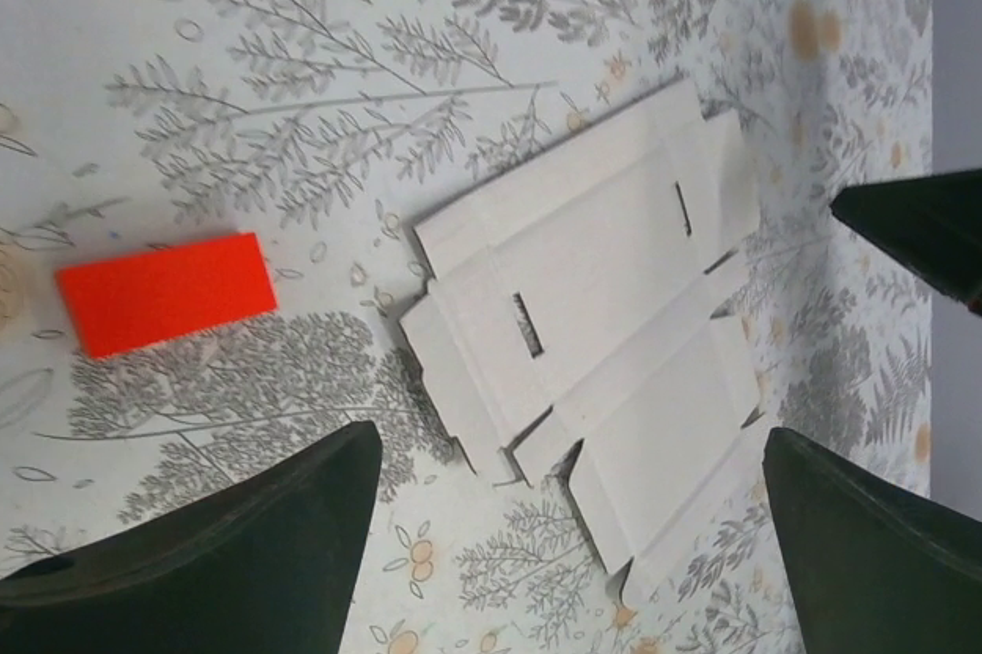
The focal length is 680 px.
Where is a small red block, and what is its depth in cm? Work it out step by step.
Position in the image: (148, 297)
Edges: (155, 252), (178, 336)
Size in pixels = √((178 − 155)² + (336 − 252)²) = 87 px
Real size ≈ 2.3 cm
Depth = focal length × real size ÷ size in pixels = 680 × 2.3 ÷ 87 = 18.0 cm
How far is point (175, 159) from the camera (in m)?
0.20
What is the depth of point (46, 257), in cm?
17.6
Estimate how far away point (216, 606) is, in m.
0.08
